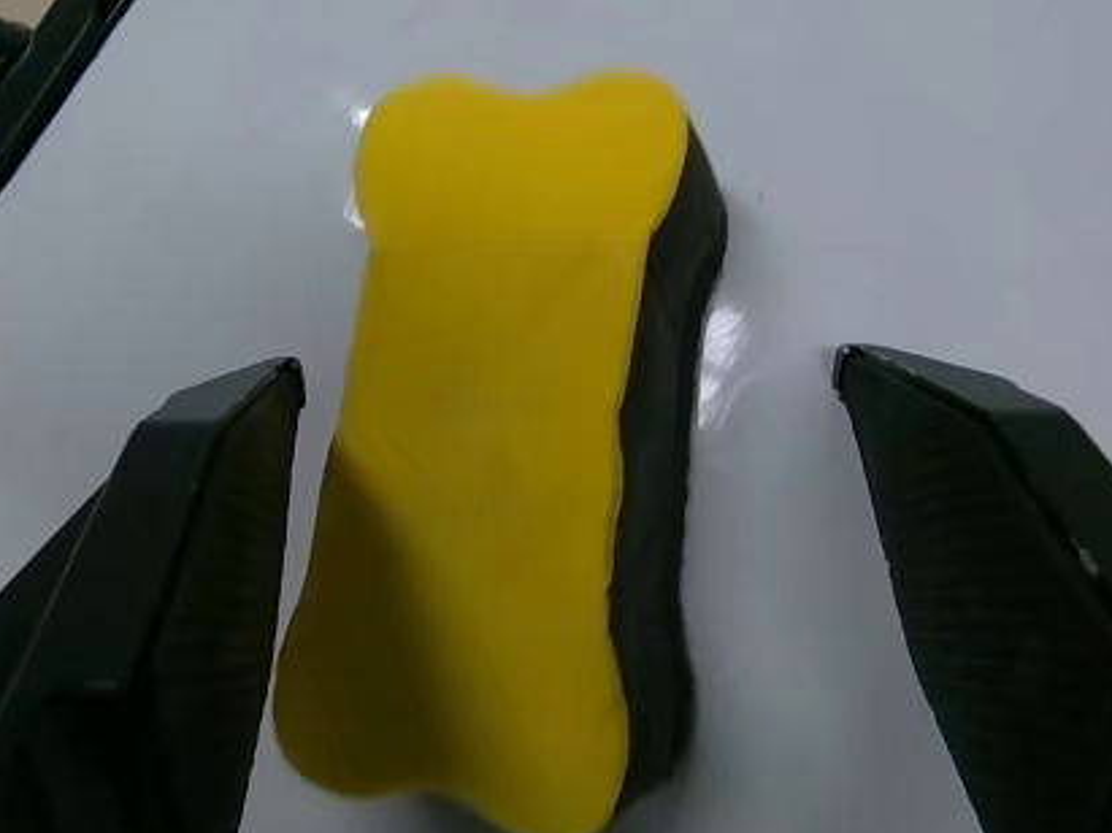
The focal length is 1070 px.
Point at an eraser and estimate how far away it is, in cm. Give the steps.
Location: (501, 547)
Edges: (467, 807), (577, 82)
Apparent span = √((577 - 467)² + (807 - 82)²) = 733 px
Actual span ≈ 6.9 cm
Depth = focal length · actual span / apparent span = 1070 · 6.9 / 733 = 10.1 cm
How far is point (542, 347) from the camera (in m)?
0.100
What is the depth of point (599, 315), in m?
0.100
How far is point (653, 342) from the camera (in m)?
0.104
